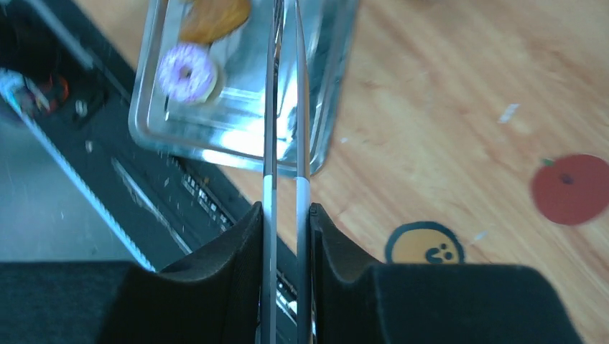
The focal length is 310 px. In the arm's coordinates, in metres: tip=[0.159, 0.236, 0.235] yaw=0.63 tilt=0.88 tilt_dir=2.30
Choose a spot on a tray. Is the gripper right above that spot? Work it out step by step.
Tray: pixel (212, 132)
Going straight down, the gripper lands at: (319, 188)
Offset right in the picture ≈ -0.136 m
Offset up in the picture ≈ 0.070 m
Picture right, in the arm's axes = (cos(yaw), sin(yaw)) = (cos(0.63), sin(0.63)) = (0.808, 0.589)
Picture up, in the arm's axes = (-sin(yaw), cos(yaw)) = (-0.589, 0.808)
Move = offset right × picture right + offset up × picture up = -0.136 × (0.808, 0.589) + 0.070 × (-0.589, 0.808) = (-0.151, -0.024) m
Target = tip + move = (0.159, 0.236) + (-0.151, -0.024) = (0.008, 0.212) m
Length of the move = √((-0.151)² + (-0.024)²) = 0.153 m
Lined up (within 0.02 m)? 0.153 ≥ 0.02, so no
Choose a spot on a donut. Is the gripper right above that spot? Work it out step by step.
Donut: pixel (187, 74)
Going straight down, the gripper lands at: (319, 188)
Offset right in the picture ≈ -0.156 m
Offset up in the picture ≈ 0.135 m
Picture right, in the arm's axes = (cos(yaw), sin(yaw)) = (cos(0.63), sin(0.63)) = (0.808, 0.589)
Picture up, in the arm's axes = (-sin(yaw), cos(yaw)) = (-0.589, 0.808)
Move = offset right × picture right + offset up × picture up = -0.156 × (0.808, 0.589) + 0.135 × (-0.589, 0.808) = (-0.206, 0.017) m
Target = tip + move = (0.159, 0.236) + (-0.206, 0.017) = (-0.047, 0.253) m
Length of the move = √((-0.206)² + 0.017²) = 0.207 m
Lined up (within 0.02 m)? 0.207 ≥ 0.02, so no
